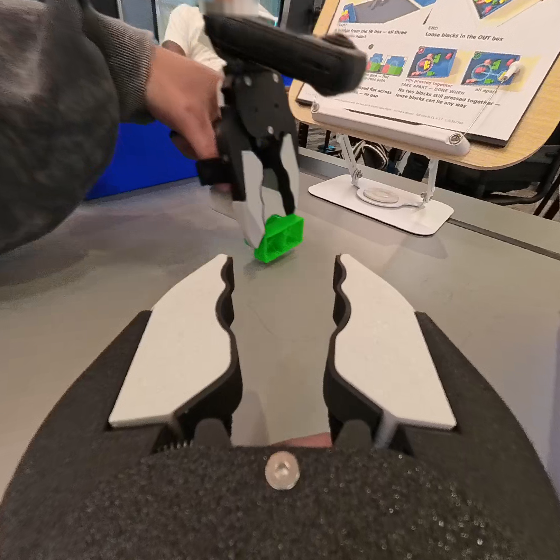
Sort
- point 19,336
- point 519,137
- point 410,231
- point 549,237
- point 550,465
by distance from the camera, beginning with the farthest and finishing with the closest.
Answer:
1. point 549,237
2. point 410,231
3. point 519,137
4. point 19,336
5. point 550,465

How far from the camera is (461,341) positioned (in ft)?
0.801

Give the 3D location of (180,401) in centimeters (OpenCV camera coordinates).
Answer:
(-2.3, 2.8, 6.5)

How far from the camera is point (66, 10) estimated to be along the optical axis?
19.1cm

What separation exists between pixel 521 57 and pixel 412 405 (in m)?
0.413

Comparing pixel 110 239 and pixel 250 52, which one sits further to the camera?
pixel 110 239

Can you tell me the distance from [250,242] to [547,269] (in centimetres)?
38.7

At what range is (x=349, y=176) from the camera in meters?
0.583

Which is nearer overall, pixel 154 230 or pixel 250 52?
pixel 250 52

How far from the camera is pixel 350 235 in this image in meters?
0.383

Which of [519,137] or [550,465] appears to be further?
[519,137]

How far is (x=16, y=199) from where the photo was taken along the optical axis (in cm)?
22.3

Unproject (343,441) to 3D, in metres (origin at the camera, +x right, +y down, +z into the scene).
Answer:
(0.013, 0.033, 0.057)

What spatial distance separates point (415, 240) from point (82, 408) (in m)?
0.411

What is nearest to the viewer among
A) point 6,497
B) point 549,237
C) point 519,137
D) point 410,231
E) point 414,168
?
point 6,497

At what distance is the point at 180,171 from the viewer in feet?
1.576

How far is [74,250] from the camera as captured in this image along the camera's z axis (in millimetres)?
302

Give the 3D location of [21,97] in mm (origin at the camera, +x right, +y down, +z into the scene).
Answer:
(-176, -125, 194)

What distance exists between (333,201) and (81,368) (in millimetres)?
403

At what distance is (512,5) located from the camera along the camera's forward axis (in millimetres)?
291

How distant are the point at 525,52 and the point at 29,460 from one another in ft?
1.546

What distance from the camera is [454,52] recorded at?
31.8 centimetres

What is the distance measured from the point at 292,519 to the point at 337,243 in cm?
34.0
